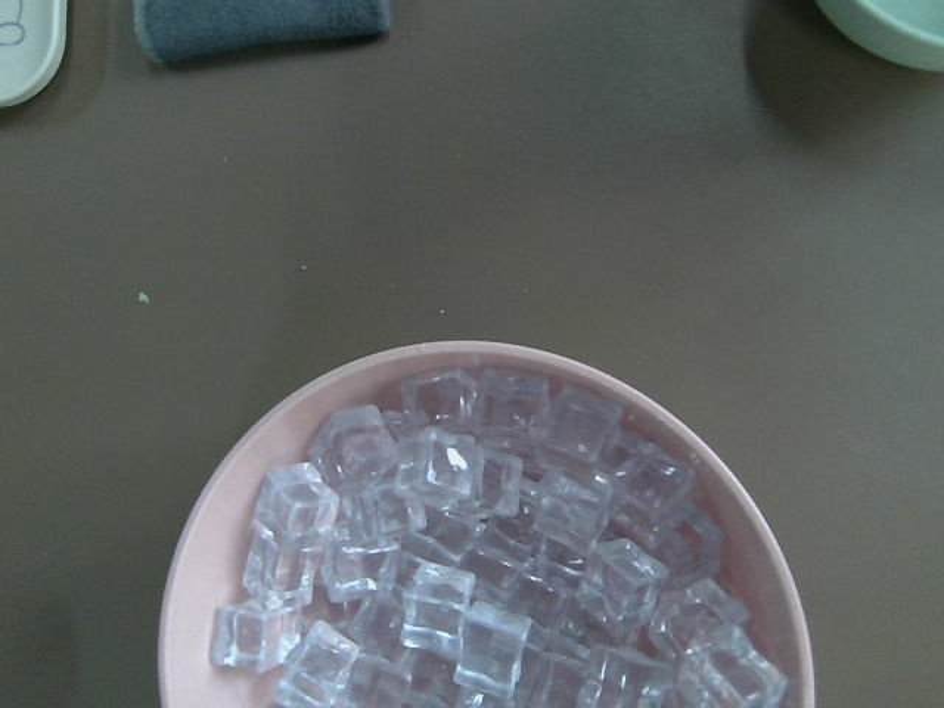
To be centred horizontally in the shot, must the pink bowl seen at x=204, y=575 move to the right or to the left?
Right.
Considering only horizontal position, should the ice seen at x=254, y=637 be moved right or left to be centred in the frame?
Right.
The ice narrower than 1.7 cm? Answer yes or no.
No.
